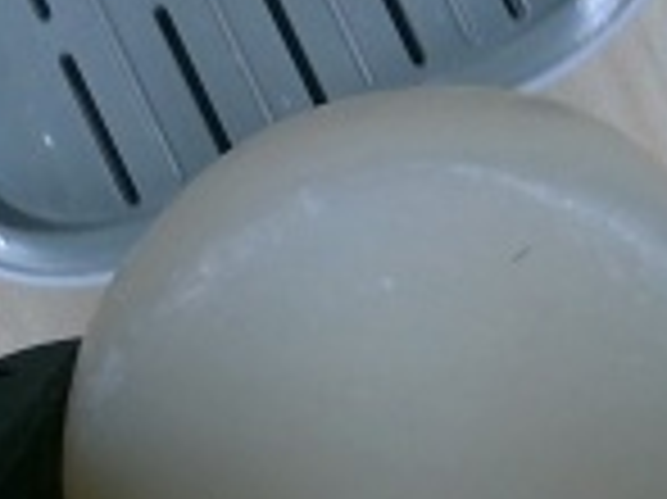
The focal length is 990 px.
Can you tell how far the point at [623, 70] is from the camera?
about 20.0 cm

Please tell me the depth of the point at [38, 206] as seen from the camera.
about 18.7 cm

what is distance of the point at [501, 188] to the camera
about 7.3 cm

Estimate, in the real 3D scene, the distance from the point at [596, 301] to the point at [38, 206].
about 13.6 cm

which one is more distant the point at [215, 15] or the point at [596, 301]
the point at [215, 15]

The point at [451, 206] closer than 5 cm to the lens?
no

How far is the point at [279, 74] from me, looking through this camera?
about 18.5 cm

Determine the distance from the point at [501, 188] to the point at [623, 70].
about 13.8 cm

